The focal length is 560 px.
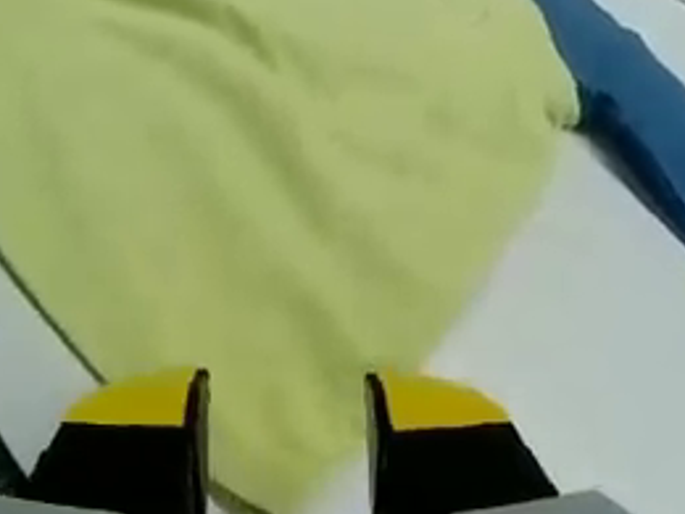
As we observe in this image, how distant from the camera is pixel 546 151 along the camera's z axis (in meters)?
0.259

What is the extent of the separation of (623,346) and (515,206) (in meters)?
0.080

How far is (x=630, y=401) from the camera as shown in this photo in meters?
0.202

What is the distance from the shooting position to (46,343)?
0.176 m

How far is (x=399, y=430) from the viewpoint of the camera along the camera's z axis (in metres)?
0.096

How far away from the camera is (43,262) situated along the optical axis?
189mm

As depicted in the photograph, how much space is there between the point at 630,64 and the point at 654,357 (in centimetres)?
20.0

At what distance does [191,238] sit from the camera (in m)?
0.205

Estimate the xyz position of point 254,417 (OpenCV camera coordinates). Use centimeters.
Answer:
(-2.7, 5.3, 17.5)

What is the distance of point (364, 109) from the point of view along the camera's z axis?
0.255m

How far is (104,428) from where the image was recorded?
0.275ft

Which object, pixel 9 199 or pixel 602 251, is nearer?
pixel 9 199

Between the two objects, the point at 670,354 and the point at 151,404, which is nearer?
the point at 151,404

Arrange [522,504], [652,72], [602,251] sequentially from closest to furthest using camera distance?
[522,504]
[602,251]
[652,72]

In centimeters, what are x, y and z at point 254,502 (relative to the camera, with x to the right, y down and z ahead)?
(-2.5, 7.7, 15.9)

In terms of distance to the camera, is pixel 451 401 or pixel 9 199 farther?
pixel 9 199

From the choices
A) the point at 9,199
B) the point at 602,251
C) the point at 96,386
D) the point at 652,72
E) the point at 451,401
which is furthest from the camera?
the point at 652,72

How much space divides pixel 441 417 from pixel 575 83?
247 mm

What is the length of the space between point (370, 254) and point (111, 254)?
9.7cm

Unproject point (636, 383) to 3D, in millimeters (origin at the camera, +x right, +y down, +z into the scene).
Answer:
(121, 58, 206)

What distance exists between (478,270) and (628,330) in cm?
7.6

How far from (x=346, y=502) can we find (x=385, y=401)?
0.083m

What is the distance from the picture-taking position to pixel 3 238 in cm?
19.0
